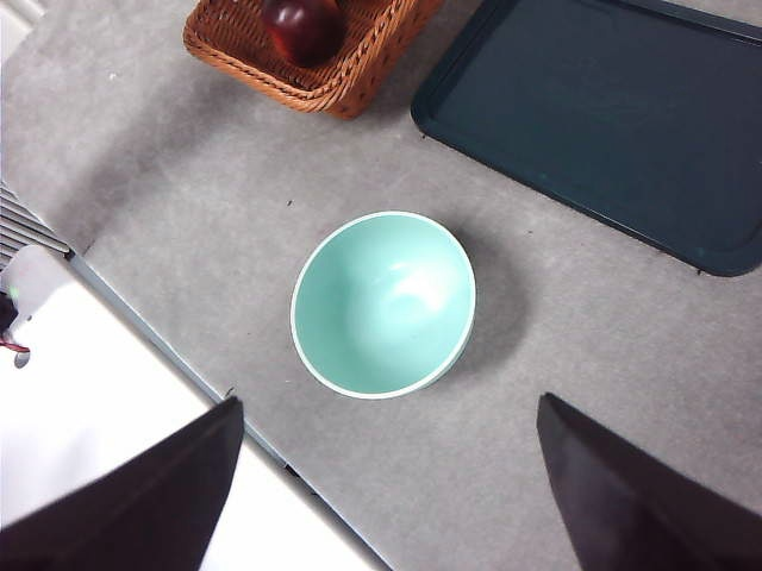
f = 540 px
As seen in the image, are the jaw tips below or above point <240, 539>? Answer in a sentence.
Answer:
In the image, the jaw tips are above point <240, 539>.
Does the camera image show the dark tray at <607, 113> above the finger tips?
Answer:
Yes.
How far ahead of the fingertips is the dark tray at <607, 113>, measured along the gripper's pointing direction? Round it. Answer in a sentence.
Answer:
Looking down the gripper's axis, the fingertips are behind the dark tray at <607, 113> by 11 inches.
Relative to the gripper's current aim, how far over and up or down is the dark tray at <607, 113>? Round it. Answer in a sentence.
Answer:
The in-plane displacement between the gripper axis and the dark tray at <607, 113> amounts to 6 inches to the right and 2 inches up.
